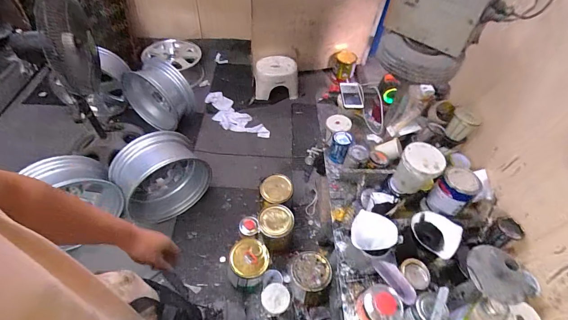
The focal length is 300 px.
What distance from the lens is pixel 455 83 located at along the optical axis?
1.134 meters

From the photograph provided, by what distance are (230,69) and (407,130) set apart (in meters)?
1.876

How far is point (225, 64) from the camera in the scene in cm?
258.9

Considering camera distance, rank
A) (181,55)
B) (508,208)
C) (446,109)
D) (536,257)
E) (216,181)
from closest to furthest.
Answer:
(536,257), (508,208), (446,109), (216,181), (181,55)

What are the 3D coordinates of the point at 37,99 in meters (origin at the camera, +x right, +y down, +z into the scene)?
(-1.703, -0.418, 2.051)

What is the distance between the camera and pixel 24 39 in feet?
3.984

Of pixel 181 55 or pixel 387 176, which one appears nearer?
pixel 387 176

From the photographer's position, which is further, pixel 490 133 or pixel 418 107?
pixel 418 107

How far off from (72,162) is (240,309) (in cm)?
97.5

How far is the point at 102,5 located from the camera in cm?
188.8

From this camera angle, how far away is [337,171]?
42.89 inches

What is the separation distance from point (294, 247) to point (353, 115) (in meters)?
0.732

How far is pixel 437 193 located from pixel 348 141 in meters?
0.325

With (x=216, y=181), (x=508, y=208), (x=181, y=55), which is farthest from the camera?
(x=181, y=55)

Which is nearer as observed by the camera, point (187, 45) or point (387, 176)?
point (387, 176)

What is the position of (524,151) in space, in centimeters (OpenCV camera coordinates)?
(70.4, -2.6, 87.1)

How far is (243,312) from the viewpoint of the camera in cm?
124.8

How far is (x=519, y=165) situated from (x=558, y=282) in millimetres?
320

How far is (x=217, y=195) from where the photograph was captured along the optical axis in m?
1.628

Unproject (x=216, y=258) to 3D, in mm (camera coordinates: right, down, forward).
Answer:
(-320, 469, 1412)

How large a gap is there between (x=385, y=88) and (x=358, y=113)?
14.9 centimetres

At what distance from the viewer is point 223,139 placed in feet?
6.413

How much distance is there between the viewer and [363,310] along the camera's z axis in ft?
2.597
